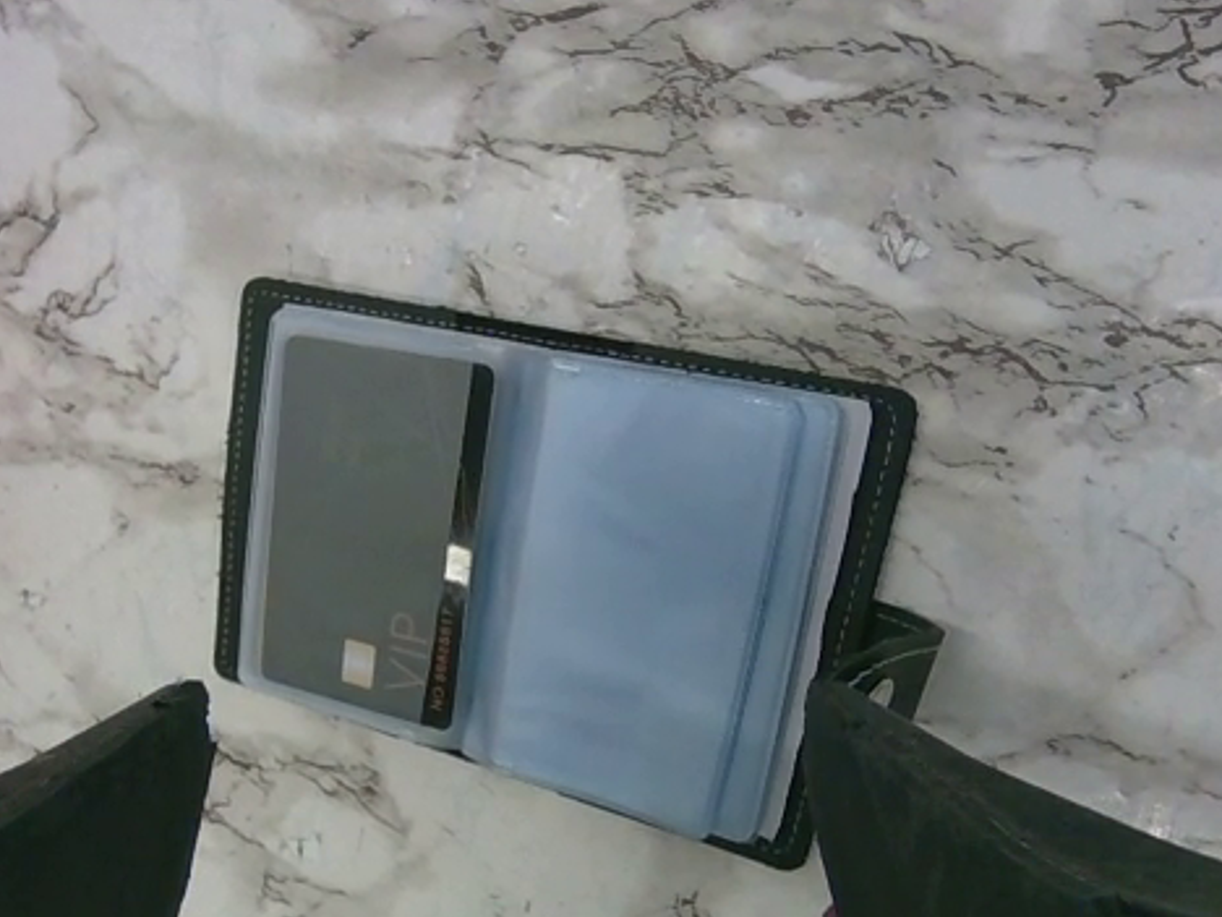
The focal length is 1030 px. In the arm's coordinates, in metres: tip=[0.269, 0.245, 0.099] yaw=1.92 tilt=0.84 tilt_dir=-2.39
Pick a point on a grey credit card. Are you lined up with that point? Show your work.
Grey credit card: at (374, 476)
Spot straight below the gripper: (662, 626)
Error right in the image ≈ -0.067 m
Error up in the image ≈ 0.032 m
Image right, in the arm's axes = (cos(yaw), sin(yaw)) = (cos(1.92), sin(1.92)) = (-0.342, 0.940)
Image up, in the arm's axes = (-sin(yaw), cos(yaw)) = (-0.940, -0.342)
Move = error right * image right + error up * image up = -0.067 * (-0.342, 0.940) + 0.032 * (-0.940, -0.342) = (-0.007, -0.074) m
Target = tip + move = (0.269, 0.245) + (-0.007, -0.074) = (0.262, 0.171) m
Distance to move = sqrt((-0.007)^2 + (-0.074)^2) = 0.074 m
Lined up (within 0.02 m)? 0.074 >= 0.02, so no
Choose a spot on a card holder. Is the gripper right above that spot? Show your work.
Card holder: at (667, 555)
Spot straight below the gripper: (662, 626)
Error right in the image ≈ 0.002 m
Error up in the image ≈ 0.015 m
Image right, in the arm's axes = (cos(yaw), sin(yaw)) = (cos(1.92), sin(1.92)) = (-0.342, 0.940)
Image up, in the arm's axes = (-sin(yaw), cos(yaw)) = (-0.940, -0.342)
Move = error right * image right + error up * image up = 0.002 * (-0.342, 0.940) + 0.015 * (-0.940, -0.342) = (-0.015, -0.003) m
Target = tip + move = (0.269, 0.245) + (-0.015, -0.003) = (0.254, 0.242) m
Distance to move = sqrt((-0.015)^2 + (-0.003)^2) = 0.015 m
Lined up (within 0.02 m)? 0.015 < 0.02, so yes
